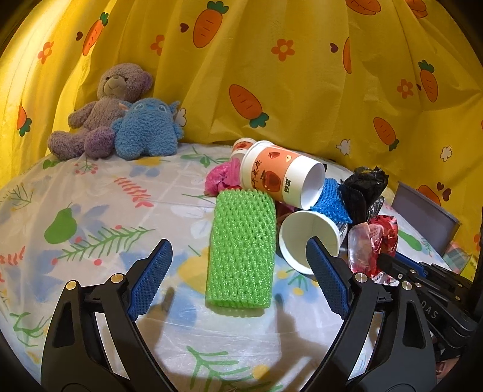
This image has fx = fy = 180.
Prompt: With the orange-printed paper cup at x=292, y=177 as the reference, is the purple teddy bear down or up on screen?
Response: up

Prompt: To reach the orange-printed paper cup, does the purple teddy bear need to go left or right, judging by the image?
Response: right

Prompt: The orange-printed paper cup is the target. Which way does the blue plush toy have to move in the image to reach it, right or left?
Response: right

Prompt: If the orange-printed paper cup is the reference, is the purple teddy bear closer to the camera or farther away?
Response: farther

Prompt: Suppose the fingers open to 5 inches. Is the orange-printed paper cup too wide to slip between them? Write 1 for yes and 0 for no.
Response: 0

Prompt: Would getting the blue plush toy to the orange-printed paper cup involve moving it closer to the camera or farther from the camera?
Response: closer

